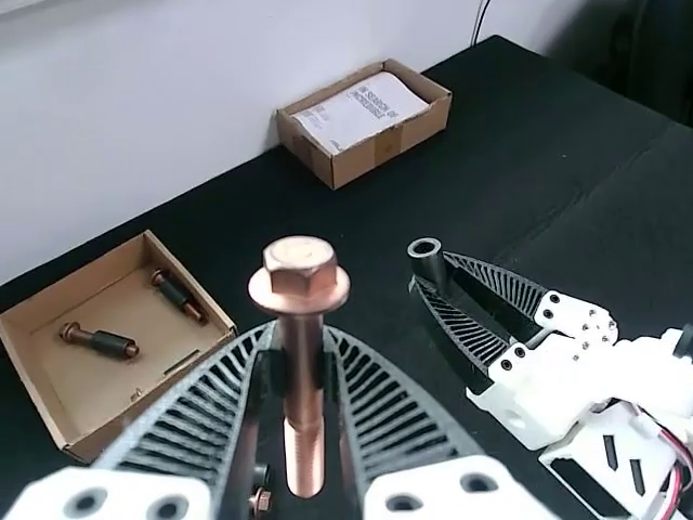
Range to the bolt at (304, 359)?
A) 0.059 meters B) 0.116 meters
B)
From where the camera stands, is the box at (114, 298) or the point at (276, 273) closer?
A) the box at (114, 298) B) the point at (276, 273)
B)
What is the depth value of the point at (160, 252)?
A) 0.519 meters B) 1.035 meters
A)
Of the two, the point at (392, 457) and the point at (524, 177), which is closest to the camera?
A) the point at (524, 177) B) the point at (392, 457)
B)
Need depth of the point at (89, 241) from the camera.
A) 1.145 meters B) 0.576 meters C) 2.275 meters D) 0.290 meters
B)
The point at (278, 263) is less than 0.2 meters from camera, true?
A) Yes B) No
A)
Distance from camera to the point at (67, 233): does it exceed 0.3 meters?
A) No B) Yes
B)
